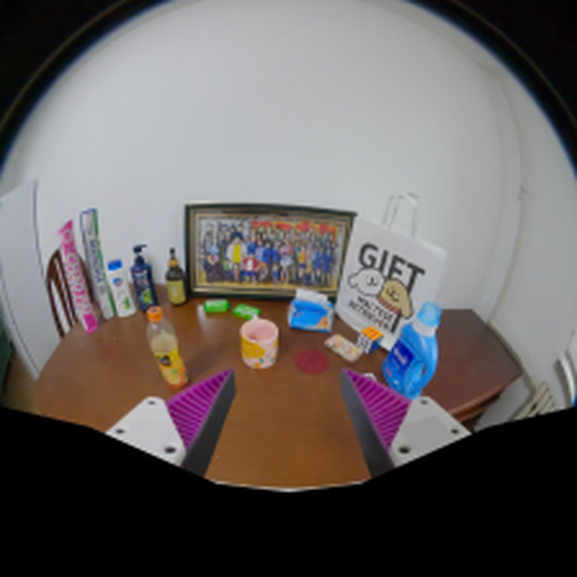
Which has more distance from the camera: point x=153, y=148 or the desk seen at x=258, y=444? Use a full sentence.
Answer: Of the desk seen at x=258, y=444 and point x=153, y=148, the more remote from the camera is point x=153, y=148.
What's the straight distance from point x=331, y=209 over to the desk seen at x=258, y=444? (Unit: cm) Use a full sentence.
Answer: As the crow flies, point x=331, y=209 to the desk seen at x=258, y=444 is 73.2 centimetres.
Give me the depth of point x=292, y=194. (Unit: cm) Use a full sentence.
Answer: From the viewpoint of this photo, point x=292, y=194 is 78.6 centimetres away.
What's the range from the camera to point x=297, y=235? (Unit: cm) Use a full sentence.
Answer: Judging by eye, point x=297, y=235 is 80.0 centimetres from the camera.
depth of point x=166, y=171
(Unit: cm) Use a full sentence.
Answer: In this image, the depth of point x=166, y=171 is roughly 68.5 centimetres.
